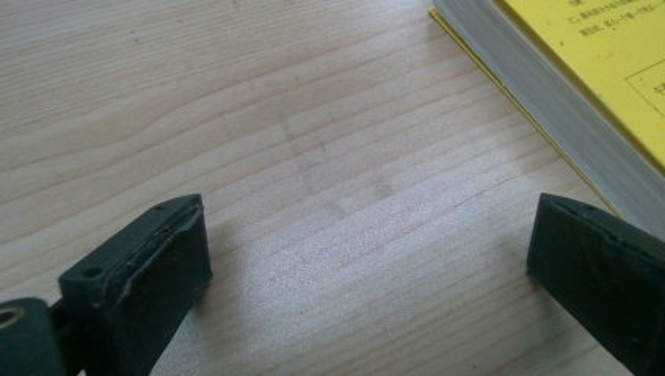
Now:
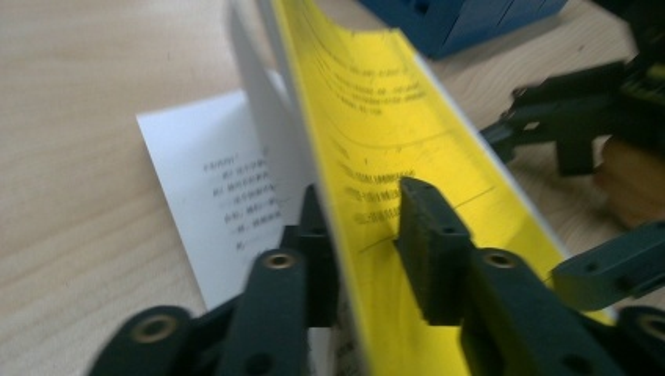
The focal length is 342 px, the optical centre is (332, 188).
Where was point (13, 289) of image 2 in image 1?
[356, 73]
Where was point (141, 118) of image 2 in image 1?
out of view
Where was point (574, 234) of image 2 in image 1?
out of view
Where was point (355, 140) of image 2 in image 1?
out of view
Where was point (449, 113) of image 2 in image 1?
out of view
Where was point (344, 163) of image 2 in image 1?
out of view
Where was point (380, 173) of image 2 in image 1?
out of view
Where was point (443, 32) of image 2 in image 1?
out of view
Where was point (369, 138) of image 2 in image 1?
out of view
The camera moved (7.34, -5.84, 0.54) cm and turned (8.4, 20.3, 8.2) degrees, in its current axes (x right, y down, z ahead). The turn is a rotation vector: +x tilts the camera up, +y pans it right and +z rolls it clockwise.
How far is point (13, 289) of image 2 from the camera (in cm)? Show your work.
In image 1: (356, 73)
Lens distortion: small
Without the rotation = (356, 73) rotated by (-8.4, -20.3, -8.2) degrees = (220, 129)
Shift in x = 220 - 13 = 207 px
Pixels from centre = 220 - 332 = -112 px
Depth = (focal length * move right - pixels from centre * move ahead) / shift = (342 * 7.34 - (-112) * 0.54) / 207 = (2510.28 - (-60.48)) / 207 = 2570.76 / 207 = 12.4 cm
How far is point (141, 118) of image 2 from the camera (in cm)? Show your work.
In image 1: out of view, so can't triangulate
Depth by eye ~ 17.6 cm
